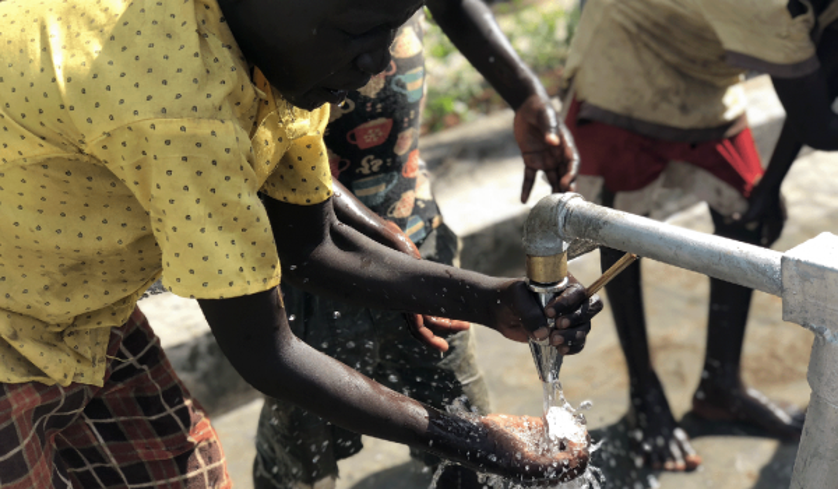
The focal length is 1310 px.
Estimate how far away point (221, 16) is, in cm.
132.4
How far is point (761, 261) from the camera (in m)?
1.259
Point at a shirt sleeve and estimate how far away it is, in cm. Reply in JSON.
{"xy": [197, 203], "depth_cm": 128.8}
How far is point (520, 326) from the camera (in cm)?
148.1
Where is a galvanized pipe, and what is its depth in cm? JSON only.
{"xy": [652, 241], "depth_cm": 132.1}
